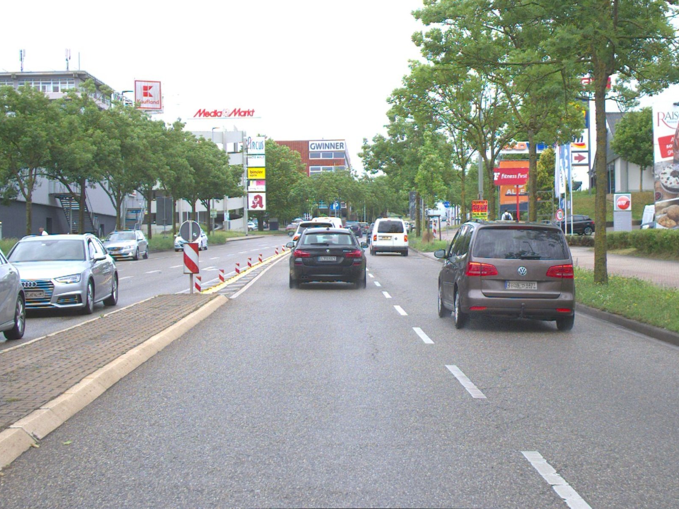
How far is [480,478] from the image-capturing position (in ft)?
29.0

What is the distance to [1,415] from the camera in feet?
35.2

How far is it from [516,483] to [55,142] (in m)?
63.3

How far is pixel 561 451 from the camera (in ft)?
32.6

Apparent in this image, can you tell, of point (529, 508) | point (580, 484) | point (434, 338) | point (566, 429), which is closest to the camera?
point (529, 508)

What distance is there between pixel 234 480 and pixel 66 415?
2.61 metres

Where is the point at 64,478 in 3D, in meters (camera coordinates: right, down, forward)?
(-1.64, 1.33, 8.71)

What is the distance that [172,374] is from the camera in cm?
1472

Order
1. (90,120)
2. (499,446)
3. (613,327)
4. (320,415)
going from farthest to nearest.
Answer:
(90,120) > (613,327) > (320,415) > (499,446)

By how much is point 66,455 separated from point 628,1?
1994cm

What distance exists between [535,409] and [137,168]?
226 feet

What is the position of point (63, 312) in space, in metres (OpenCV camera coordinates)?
(-4.96, 1.04, 26.15)

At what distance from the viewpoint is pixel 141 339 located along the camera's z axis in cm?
1766

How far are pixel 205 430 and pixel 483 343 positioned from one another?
871 cm

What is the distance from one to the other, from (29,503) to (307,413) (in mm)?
4056

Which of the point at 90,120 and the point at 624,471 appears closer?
the point at 624,471

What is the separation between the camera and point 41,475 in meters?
8.81

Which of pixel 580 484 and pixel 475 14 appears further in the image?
pixel 475 14

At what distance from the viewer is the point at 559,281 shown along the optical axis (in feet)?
66.2

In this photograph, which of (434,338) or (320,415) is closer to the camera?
(320,415)

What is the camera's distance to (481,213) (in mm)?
59507

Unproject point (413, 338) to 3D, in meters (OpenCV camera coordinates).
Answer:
(1.01, 1.13, 19.65)

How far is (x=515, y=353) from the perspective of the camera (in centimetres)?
1756
